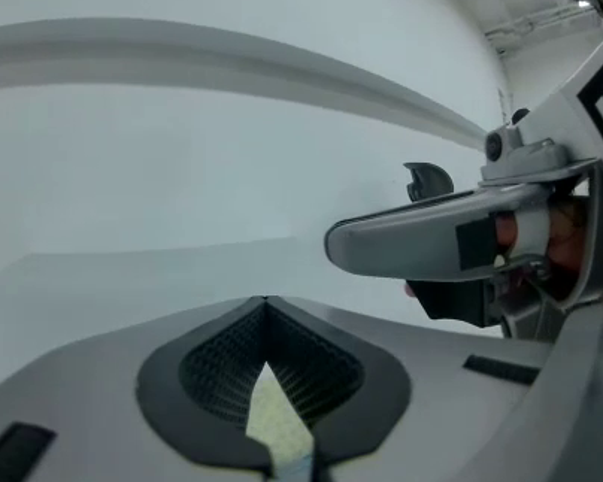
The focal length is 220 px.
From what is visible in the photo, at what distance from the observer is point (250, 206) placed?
84.1 cm

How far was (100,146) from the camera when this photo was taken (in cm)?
51.0

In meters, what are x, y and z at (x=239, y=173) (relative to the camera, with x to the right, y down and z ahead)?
(-0.230, -0.248, 0.790)

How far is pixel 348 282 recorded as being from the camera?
1207mm

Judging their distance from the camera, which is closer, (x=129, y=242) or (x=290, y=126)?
(x=129, y=242)

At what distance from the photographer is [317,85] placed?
88.6cm

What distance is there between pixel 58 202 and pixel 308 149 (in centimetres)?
98.2

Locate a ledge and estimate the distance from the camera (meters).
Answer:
[172, 55], 0.543 meters

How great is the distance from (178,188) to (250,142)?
0.323 m

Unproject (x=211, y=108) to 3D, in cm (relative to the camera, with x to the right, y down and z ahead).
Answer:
(-32.1, -47.6, 67.4)

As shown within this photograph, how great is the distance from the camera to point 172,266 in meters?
0.711

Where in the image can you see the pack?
(278, 417)

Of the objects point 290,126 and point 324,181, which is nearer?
point 290,126

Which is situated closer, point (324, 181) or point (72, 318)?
point (72, 318)

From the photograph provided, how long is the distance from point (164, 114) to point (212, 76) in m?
0.237

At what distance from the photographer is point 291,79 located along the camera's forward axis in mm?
813

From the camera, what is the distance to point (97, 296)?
1.931ft

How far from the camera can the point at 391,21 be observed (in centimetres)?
88.0

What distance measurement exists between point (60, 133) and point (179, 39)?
528mm
